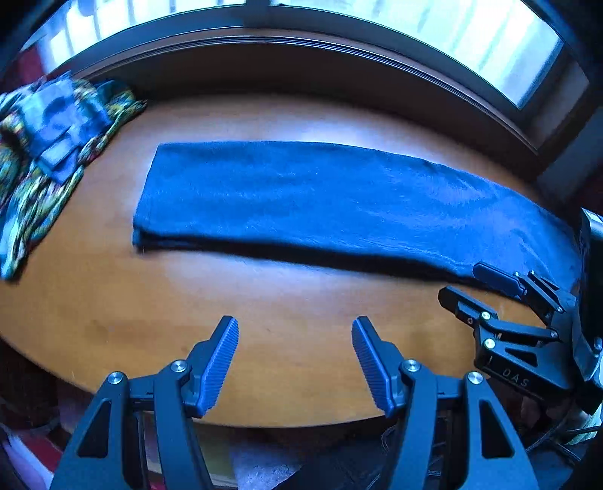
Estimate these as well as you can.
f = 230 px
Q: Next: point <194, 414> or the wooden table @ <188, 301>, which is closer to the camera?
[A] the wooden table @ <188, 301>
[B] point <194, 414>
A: [B]
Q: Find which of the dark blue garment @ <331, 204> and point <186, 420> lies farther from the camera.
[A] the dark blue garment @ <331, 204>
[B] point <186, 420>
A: [A]
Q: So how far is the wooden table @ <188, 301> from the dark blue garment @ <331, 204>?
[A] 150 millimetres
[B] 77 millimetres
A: [A]
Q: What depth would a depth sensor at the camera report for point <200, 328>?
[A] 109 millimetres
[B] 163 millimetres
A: [B]
